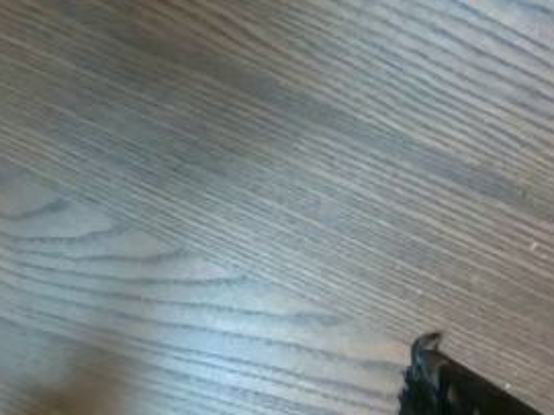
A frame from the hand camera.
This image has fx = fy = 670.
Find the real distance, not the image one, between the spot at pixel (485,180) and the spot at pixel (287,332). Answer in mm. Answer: 114 mm.
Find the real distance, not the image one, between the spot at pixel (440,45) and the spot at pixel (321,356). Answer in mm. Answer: 157 mm.
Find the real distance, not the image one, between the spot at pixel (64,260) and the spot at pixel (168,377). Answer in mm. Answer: 82 mm.
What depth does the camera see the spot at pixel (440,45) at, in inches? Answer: 11.0 in.
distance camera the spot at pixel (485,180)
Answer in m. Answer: 0.302 m.
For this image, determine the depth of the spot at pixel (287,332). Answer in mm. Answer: 335 mm.
